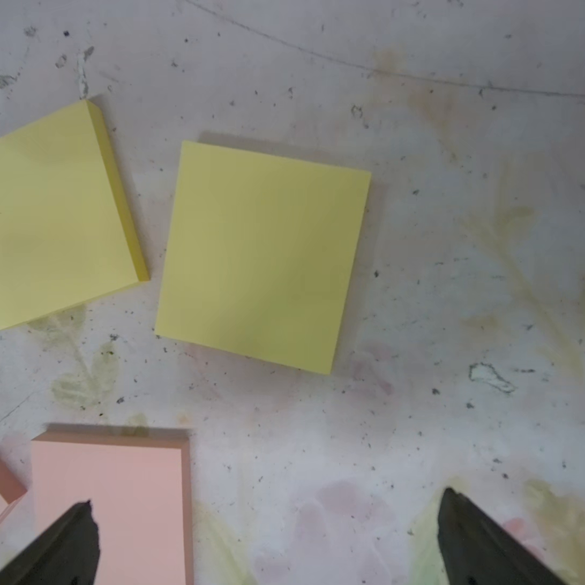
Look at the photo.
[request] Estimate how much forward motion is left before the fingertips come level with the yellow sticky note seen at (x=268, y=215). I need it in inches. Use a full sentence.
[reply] Measured along the approach axis, the fingertips are short of the yellow sticky note seen at (x=268, y=215) by 3 in.
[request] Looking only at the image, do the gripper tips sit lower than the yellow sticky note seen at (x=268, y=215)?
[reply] Yes.
